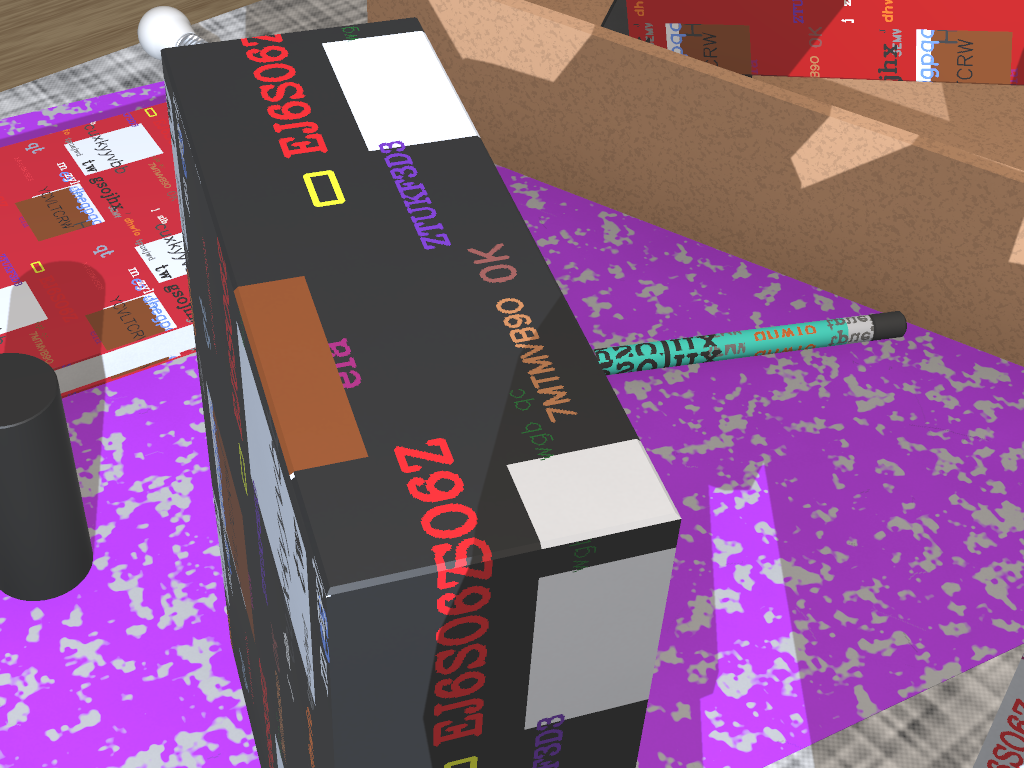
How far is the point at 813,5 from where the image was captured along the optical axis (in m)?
0.633

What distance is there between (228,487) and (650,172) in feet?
0.971

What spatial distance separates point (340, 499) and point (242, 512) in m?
0.109

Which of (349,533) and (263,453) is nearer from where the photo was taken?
(349,533)

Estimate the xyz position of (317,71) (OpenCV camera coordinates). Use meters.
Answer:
(-0.041, -0.065, 0.331)

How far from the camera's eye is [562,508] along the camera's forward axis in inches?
9.67

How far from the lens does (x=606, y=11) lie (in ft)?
2.461

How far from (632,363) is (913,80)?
6.92 inches

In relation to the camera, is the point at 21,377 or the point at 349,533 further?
the point at 21,377

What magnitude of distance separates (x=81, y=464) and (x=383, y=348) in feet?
0.938

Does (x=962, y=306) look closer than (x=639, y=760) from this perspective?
No

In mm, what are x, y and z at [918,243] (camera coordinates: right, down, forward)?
(148, -51, 577)

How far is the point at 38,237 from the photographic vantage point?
58.9cm

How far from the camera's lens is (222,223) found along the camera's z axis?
29.3cm

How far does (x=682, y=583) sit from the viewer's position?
1.649 ft

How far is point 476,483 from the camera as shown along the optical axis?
9.79 inches

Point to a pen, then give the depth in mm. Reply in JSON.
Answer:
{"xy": [750, 342], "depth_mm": 575}

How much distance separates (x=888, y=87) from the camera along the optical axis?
714 millimetres
